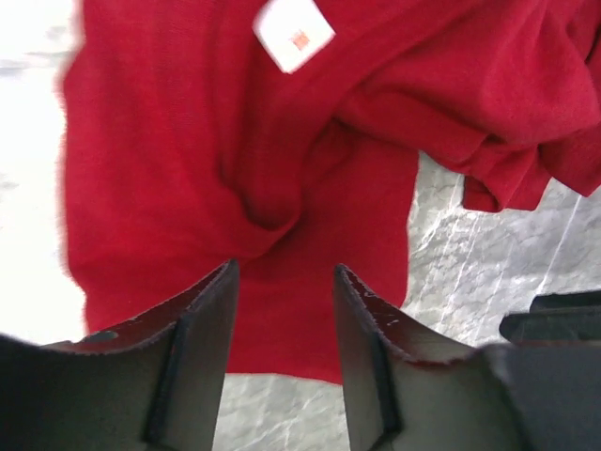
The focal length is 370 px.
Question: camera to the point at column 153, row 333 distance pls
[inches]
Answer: 3.0

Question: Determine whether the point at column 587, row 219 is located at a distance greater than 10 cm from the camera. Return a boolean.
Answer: true

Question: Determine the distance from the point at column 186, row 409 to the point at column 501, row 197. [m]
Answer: 0.189

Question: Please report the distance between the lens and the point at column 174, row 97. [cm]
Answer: 15.6

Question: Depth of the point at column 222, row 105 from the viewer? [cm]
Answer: 15.9

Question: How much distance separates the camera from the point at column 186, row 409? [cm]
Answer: 8.2

